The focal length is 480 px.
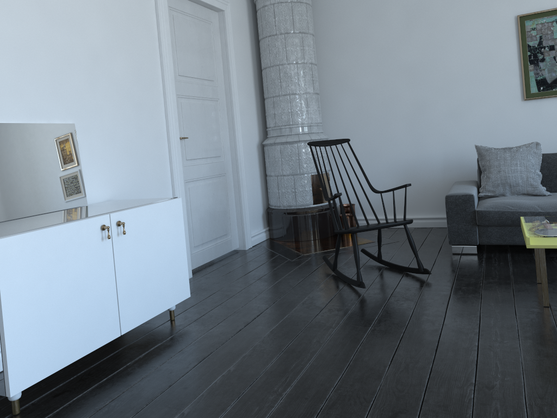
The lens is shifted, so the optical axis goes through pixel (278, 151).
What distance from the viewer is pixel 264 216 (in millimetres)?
5181

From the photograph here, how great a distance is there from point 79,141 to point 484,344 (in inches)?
98.0

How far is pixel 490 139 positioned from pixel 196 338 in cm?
352

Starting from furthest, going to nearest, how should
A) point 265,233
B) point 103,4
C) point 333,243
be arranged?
point 265,233, point 333,243, point 103,4

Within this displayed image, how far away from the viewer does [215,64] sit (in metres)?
4.59

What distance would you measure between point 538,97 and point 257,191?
114 inches

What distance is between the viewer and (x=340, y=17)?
5303mm

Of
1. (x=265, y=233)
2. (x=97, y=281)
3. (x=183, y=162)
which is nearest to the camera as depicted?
(x=97, y=281)

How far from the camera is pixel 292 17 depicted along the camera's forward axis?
16.2 feet

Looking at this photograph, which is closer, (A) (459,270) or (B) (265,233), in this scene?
(A) (459,270)

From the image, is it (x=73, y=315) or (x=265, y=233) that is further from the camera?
(x=265, y=233)

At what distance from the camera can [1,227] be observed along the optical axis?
5469 millimetres

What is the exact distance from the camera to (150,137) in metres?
3.56

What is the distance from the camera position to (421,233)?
15.7 feet

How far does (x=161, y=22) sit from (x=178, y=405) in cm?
279

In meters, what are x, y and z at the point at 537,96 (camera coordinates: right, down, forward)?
(2.46, -0.53, 4.54)

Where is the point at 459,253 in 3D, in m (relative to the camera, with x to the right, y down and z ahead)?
(1.45, 0.81, 3.82)

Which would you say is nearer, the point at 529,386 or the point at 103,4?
the point at 529,386

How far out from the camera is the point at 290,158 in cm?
490

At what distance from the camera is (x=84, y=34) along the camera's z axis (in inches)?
120

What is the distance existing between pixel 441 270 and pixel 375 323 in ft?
3.55

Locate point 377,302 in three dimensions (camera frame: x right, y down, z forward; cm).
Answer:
(60, 91, 289)

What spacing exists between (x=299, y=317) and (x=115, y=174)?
152cm
